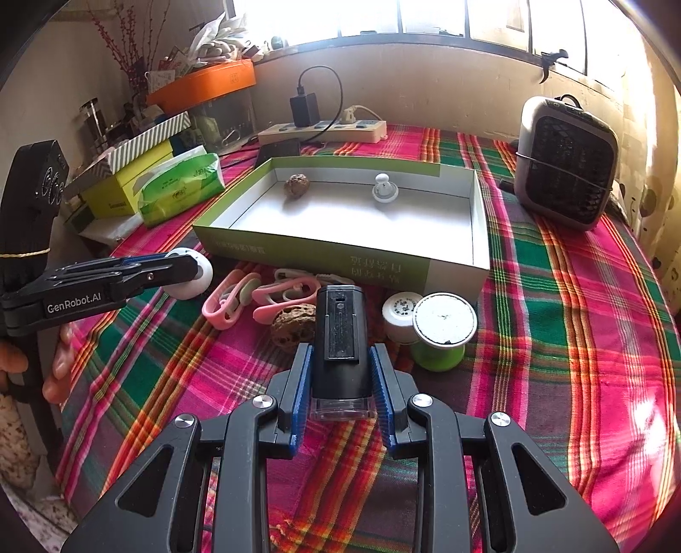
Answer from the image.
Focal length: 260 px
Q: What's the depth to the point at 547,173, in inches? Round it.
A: 7in.
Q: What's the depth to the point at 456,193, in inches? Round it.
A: 10in.
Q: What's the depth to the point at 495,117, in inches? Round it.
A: 15in.
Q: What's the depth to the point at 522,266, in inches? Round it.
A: 7in.
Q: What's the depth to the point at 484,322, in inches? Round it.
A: 6in.
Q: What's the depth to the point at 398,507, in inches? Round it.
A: 3in.
